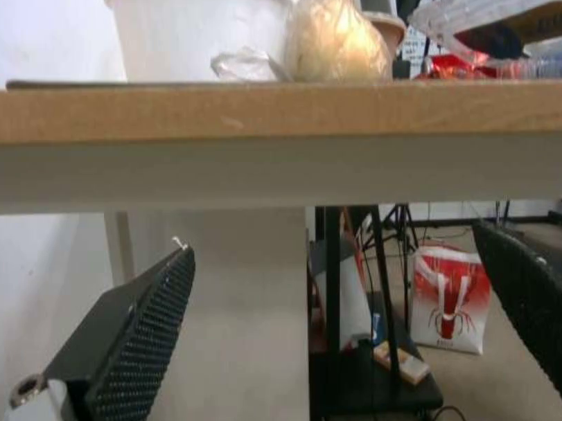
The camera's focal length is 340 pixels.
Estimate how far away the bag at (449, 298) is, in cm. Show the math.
Physical span ≈ 28.3 cm
Opposite edges: (414, 295), (488, 303)
Apparent span = √((488 - 414)² + (303 - 295)²) = 74 px
Distance = focal length × physical span / apparent span = 340 × 28.3 / 74 = 130.0 cm
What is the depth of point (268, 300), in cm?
88.0
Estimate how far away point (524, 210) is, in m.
3.062
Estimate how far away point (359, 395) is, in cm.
104.0
